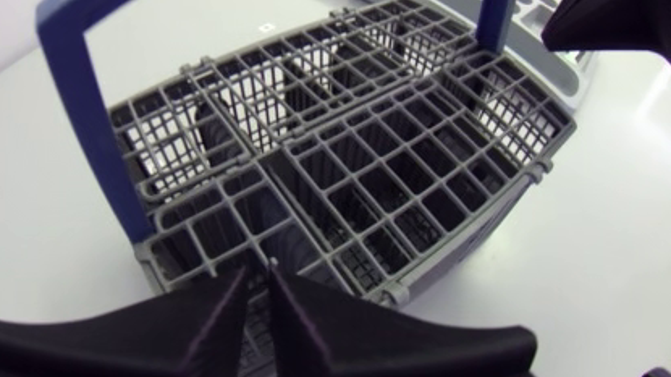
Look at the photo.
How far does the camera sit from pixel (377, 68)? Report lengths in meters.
0.193 meters

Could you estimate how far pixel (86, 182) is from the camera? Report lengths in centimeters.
26.7 centimeters

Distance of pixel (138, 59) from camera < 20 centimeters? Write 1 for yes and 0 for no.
0

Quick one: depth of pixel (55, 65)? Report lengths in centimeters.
6.2 centimeters

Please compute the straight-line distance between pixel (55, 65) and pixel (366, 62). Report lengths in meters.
0.159 meters

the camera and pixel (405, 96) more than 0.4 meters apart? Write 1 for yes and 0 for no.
0

